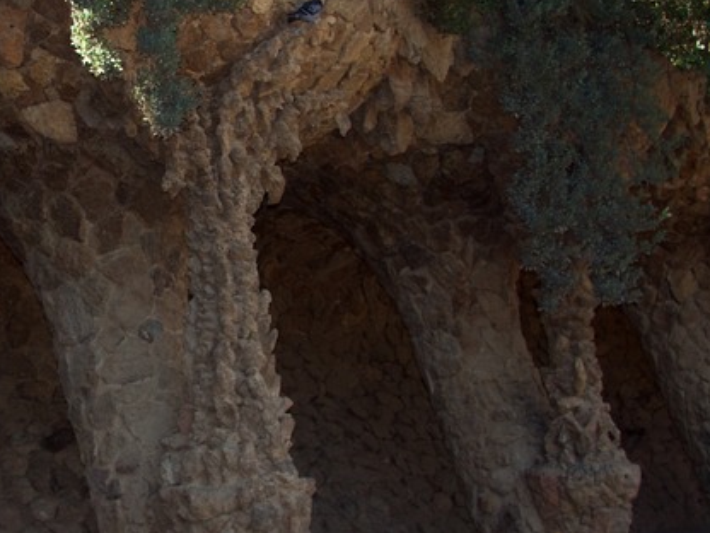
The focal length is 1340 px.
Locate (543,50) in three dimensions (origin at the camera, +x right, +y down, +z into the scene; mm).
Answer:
(1035, -1204, 7737)

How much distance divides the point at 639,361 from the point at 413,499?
3214 millimetres

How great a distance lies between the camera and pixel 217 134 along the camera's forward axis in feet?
20.7

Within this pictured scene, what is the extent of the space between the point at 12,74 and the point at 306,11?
1.42 meters

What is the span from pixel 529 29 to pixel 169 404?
3.00 metres

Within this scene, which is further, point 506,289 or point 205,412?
point 506,289

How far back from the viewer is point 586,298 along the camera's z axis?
8.38 m

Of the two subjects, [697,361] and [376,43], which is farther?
[697,361]

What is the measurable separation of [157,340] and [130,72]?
1.38 metres

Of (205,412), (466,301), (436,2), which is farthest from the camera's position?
(466,301)

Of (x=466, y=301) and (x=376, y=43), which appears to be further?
(x=466, y=301)

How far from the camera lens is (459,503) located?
10.5 metres

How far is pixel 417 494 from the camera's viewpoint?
10.3 meters

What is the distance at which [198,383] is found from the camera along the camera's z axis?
20.4ft

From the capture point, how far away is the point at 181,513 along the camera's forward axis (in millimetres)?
5998

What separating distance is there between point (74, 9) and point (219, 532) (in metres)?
2.38

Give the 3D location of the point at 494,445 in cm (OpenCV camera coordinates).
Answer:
(84, 110, 846)

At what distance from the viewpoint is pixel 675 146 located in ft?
28.4

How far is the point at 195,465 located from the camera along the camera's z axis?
6088 mm

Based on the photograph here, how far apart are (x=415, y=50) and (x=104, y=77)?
2.02 m

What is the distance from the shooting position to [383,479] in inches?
402

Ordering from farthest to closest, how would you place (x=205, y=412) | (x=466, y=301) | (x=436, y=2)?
(x=466, y=301), (x=436, y=2), (x=205, y=412)

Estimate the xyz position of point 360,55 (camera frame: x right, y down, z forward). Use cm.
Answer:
(2, -108, 695)
